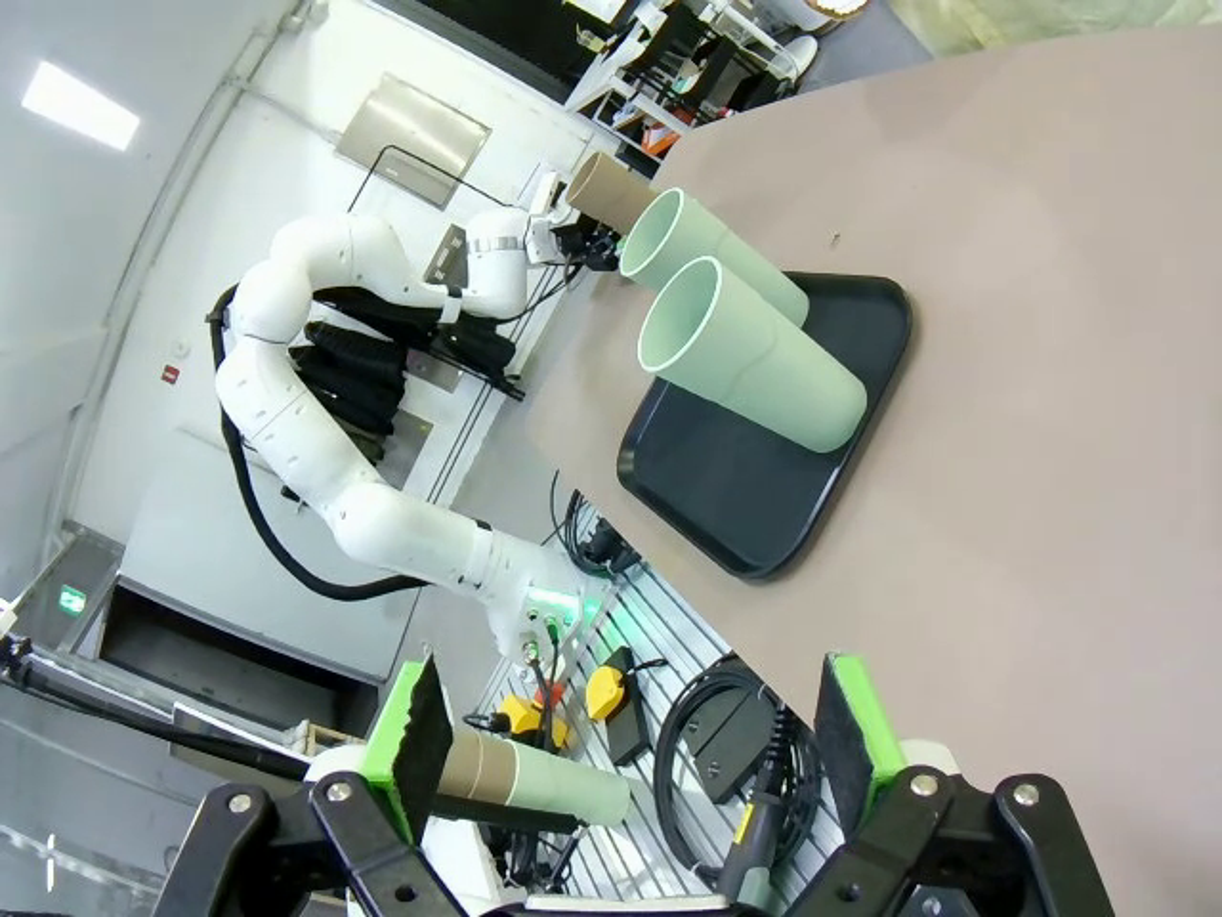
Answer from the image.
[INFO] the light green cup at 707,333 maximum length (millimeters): 172
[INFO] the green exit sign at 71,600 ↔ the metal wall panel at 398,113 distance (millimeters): 3618
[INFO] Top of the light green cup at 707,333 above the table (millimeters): 163
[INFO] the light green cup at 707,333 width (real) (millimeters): 71
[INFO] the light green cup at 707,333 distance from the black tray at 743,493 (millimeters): 201
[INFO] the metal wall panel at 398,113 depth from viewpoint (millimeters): 3703
